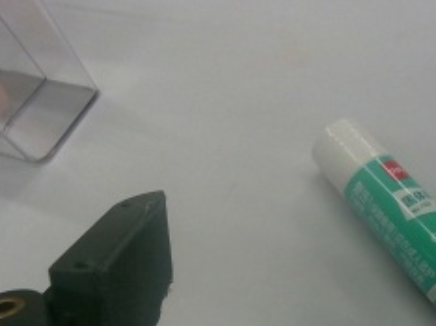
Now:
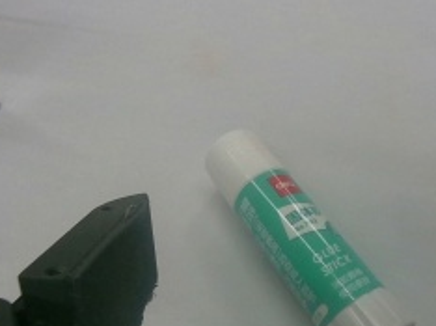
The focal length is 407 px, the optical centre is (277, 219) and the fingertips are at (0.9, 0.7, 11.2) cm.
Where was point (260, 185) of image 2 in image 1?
[373, 170]
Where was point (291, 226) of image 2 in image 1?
[407, 208]
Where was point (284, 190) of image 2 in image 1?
[395, 176]
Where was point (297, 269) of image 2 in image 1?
[414, 247]
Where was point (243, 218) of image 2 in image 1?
[354, 201]
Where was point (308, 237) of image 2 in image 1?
[424, 219]
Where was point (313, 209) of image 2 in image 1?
[425, 193]
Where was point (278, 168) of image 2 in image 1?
[386, 155]
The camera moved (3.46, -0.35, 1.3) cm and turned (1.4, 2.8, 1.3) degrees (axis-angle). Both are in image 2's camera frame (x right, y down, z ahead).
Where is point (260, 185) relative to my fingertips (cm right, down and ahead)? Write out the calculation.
Match in image 1: (373, 170)
Lens distortion: small
With the camera's turn undone = (373, 170) rotated by (-1.4, -2.8, -1.3) degrees = (351, 179)
Parallax in x = 351 - 260 = 91 px
Pixels from centre = 351 - 277 = 74 px
Depth = (focal length × move right - pixels from centre × move ahead) / parallax = (407 × 3.46 - 74 × 1.3) / 91 = (1408.22 - 96.2) / 91 = 1312.02 / 91 = 14.4 cm
Right of the camera = (x - centre x) × depth / focal length = (260 - 277) × 14.4 / 407 = -0.6 cm
Down from the camera = (y - centre y) × depth / focal length = (185 - 219) × 14.4 / 407 = -1.2 cm
Offset = (right, down, depth) - fingertips = (-0.6, -1.2, 14.4) - (0.9, 0.7, 11.2) = (-1.5, -1.9, 3.2) cm
Between the fingers? no
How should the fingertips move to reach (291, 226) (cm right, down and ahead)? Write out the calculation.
Match in image 1: (407, 208)
Lens distortion: small
With the camera's turn undone = (407, 208) rotated by (-1.4, -2.8, -1.3) degrees = (385, 215)
Parallax in x = 385 - 291 = 94 px
Pixels from centre = 385 - 277 = 108 px
Depth = (focal length × move right - pixels from centre × move ahead) / parallax = (407 × 3.46 - 108 × 1.3) / 94 = (1408.22 - 140.4) / 94 = 1267.82 / 94 = 13.5 cm
Right of the camera = (x - centre x) × depth / focal length = (291 - 277) × 13.5 / 407 = 0.5 cm
Down from the camera = (y - centre y) × depth / focal length = (226 - 219) × 13.5 / 407 = 0.2 cm
Offset = (right, down, depth) - fingertips = (0.5, 0.2, 13.5) - (0.9, 0.7, 11.2) = (-0.4, -0.5, 2.3) cm
Between the fingers? no
